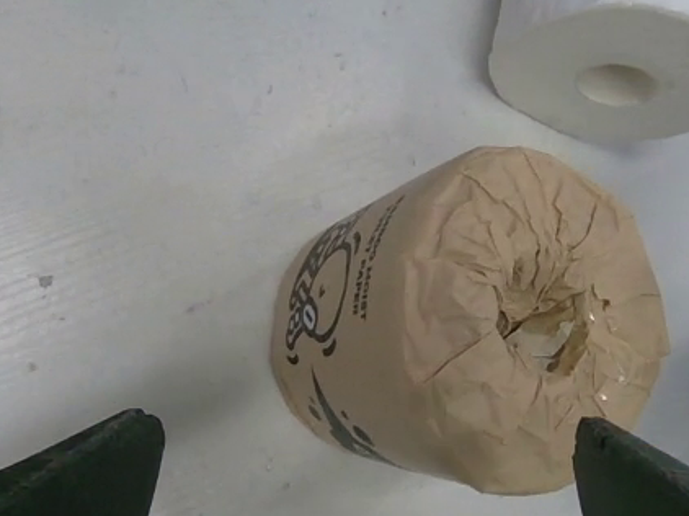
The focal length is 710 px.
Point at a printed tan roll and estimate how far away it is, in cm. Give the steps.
Position in the image: (471, 332)
Endpoints: (429, 472), (524, 149)
Apparent size = sqrt((524 - 429)^2 + (472 - 149)^2) = 337 px
True size: about 10.0 cm
Distance from the camera = focal length * true size / apparent size = 710 * 10.0 / 337 = 21.1 cm
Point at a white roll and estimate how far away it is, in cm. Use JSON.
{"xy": [629, 22], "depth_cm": 26.9}
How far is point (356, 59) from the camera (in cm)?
31.6
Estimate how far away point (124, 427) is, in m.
0.13
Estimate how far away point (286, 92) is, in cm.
30.0
